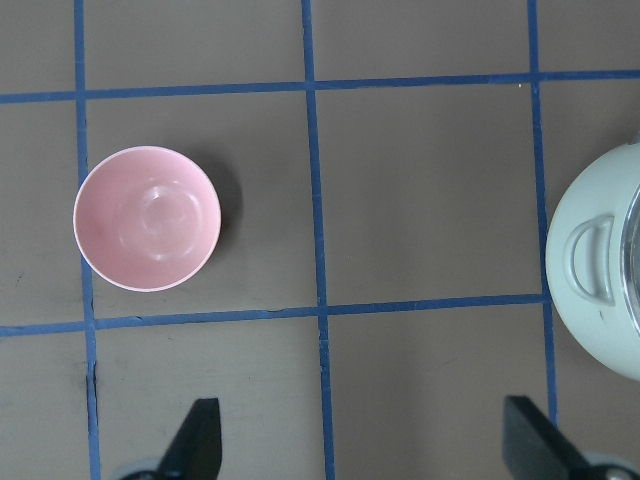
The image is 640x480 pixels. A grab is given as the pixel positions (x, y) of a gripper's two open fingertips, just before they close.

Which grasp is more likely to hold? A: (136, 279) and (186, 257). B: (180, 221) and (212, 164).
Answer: B

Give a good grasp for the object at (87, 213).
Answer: [[125, 293], [166, 240]]

